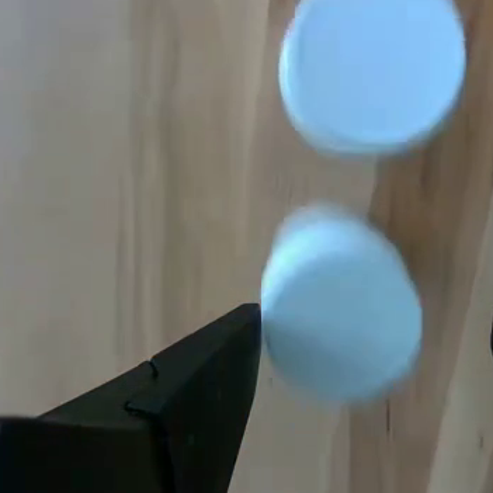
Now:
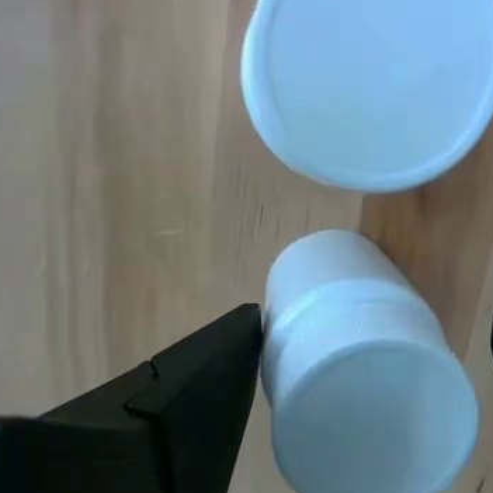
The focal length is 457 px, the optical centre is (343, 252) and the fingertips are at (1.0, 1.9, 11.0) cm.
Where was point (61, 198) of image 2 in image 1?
[129, 189]
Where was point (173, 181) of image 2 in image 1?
[219, 171]
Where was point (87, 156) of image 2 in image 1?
[150, 152]
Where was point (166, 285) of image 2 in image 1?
[211, 261]
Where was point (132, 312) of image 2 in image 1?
[183, 287]
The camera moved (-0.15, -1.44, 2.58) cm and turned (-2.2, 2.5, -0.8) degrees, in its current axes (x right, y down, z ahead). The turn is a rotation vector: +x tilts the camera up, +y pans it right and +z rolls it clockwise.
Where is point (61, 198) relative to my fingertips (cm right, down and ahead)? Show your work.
Same point in image 1: (129, 189)
Lens distortion: small
Without the rotation = (129, 189) rotated by (2.2, -2.5, 0.8) degrees = (104, 166)
Shift in x = 104 − 61 = 43 px
Pixels from centre = 104 − 343 = -239 px
Depth = (focal length × move right − pixels from centre × move ahead) ÷ shift = (457 × (-0.15) − (-239) × 2.58) ÷ 43 = (-68.55 − (-616.62)) ÷ 43 = 548.07 ÷ 43 = 12.7 cm
Right of the camera = (x − centre x) × depth ÷ focal length = (61 − 343) × 12.7 ÷ 457 = -7.8 cm
Down from the camera = (y − centre y) × depth ÷ focal length = (198 − 252) × 12.7 ÷ 457 = -1.5 cm
Offset = (right, down, depth) − fingertips = (-7.8, -1.5, 12.7) − (1.0, 1.9, 11.0) = (-8.8, -3.4, 1.7) cm
Would the fingertips close on that exact spot? no
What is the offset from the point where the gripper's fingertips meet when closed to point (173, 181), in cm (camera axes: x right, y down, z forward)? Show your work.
Same point in image 1: (219, 171)
Lens distortion: small
Without the rotation = (219, 171) rotated by (2.2, -2.5, 0.8) degrees = (198, 150)
Shift in y = 150 − 181 = -31 px
Pixels from centre = 150 − 252 = -102 px
Depth = (focal length × move down − pixels from centre × move ahead) ÷ shift = (457 × (-1.44) − (-102) × 2.58) ÷ (-31) = (-658.08 − (-263.16)) ÷ (-31) = -394.92 ÷ (-31) = 12.7 cm
Right of the camera = (x − centre x) × depth ÷ focal length = (173 − 343) × 12.7 ÷ 457 = -4.7 cm
Down from the camera = (y − centre y) × depth ÷ focal length = (181 − 252) × 12.7 ÷ 457 = -2.0 cm
Offset = (right, down, depth) − fingertips = (-4.7, -2.0, 12.7) − (1.0, 1.9, 11.0) = (-5.7, -3.9, 1.7) cm
Would the fingertips close on that exact spot? no
